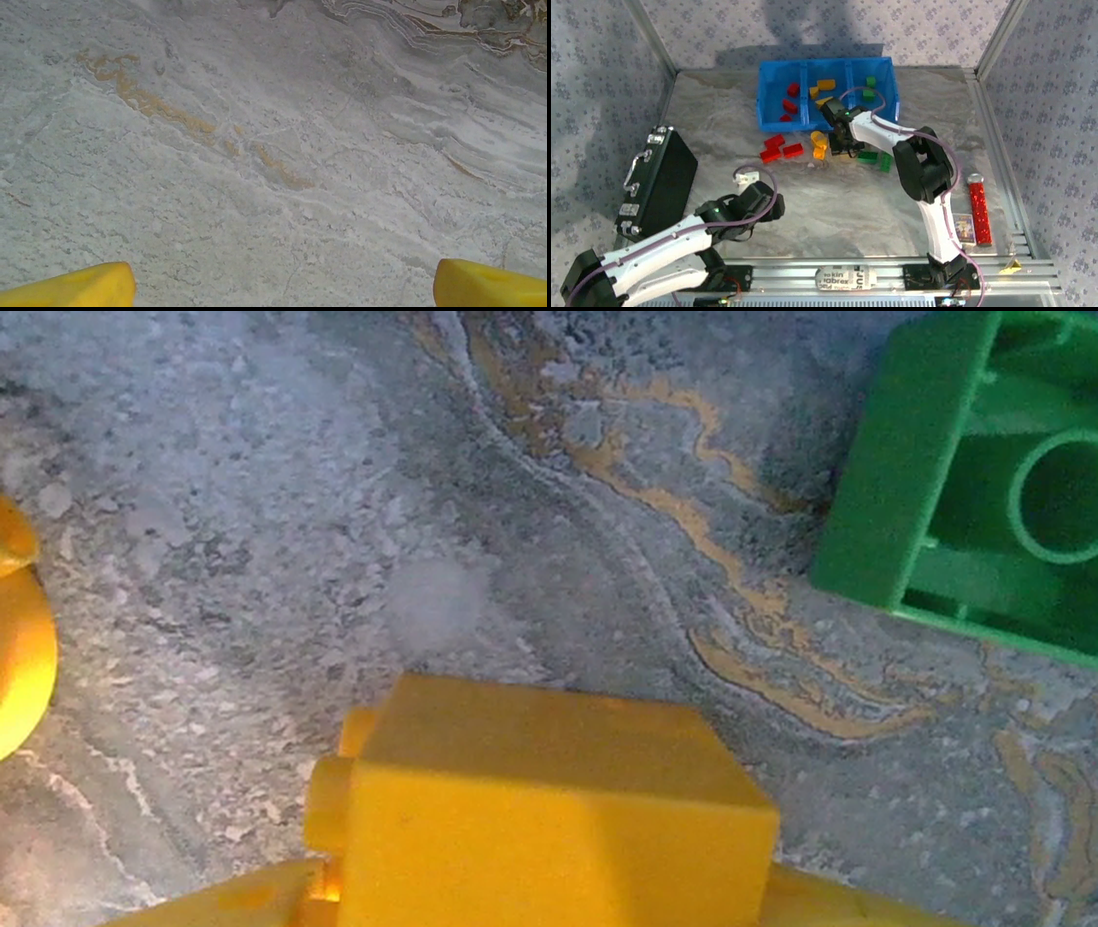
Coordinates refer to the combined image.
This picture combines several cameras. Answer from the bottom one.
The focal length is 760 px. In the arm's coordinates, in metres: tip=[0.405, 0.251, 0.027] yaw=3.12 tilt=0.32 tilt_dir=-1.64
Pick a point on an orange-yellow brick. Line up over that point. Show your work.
Orange-yellow brick: at (549, 840)
Where the gripper would land: (510, 894)
Gap right in the image ≈ 0.004 m
Gap up in the image ≈ 0.017 m
Image right, in the arm's axes = (cos(yaw), sin(yaw)) = (cos(3.12), sin(3.12)) = (-1.000, 0.022)
Image up, in the arm's axes = (-sin(yaw), cos(yaw)) = (-0.022, -1.000)
Move = gap right * image right + gap up * image up = 0.004 * (-1.000, 0.022) + 0.017 * (-0.022, -1.000) = (-0.004, -0.017) m
Target = tip + move = (0.405, 0.251) + (-0.004, -0.017) = (0.401, 0.234) m
Distance to move = sqrt((-0.004)^2 + (-0.017)^2) = 0.017 m
Lined up already (within 0.02 m)? 0.017 < 0.02, so yes
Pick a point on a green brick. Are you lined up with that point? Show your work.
Green brick: at (997, 489)
Where the gripper would land: (510, 894)
Gap right in the image ≈ 0.049 m
Gap up in the image ≈ 0.049 m
Image right, in the arm's axes = (cos(yaw), sin(yaw)) = (cos(3.12), sin(3.12)) = (-1.000, 0.022)
Image up, in the arm's axes = (-sin(yaw), cos(yaw)) = (-0.022, -1.000)
Move = gap right * image right + gap up * image up = 0.049 * (-1.000, 0.022) + 0.049 * (-0.022, -1.000) = (-0.050, -0.048) m
Target = tip + move = (0.405, 0.251) + (-0.050, -0.048) = (0.355, 0.203) m
Distance to move = sqrt((-0.050)^2 + (-0.048)^2) = 0.069 m
Lined up (within 0.02 m)? 0.069 >= 0.02, so no
